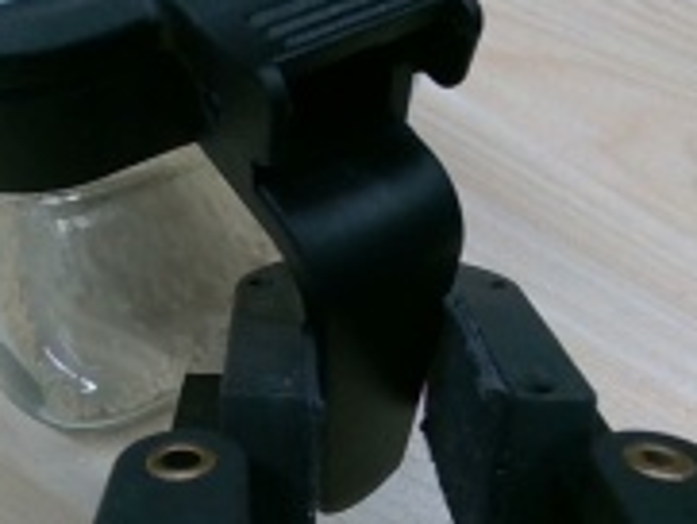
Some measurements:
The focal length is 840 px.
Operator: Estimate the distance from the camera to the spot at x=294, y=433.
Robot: 0.073 metres
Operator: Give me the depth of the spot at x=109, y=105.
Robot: 0.078 metres
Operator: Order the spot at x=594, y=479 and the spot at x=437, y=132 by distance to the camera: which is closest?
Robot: the spot at x=594, y=479
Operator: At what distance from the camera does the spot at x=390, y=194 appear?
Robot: 0.080 metres
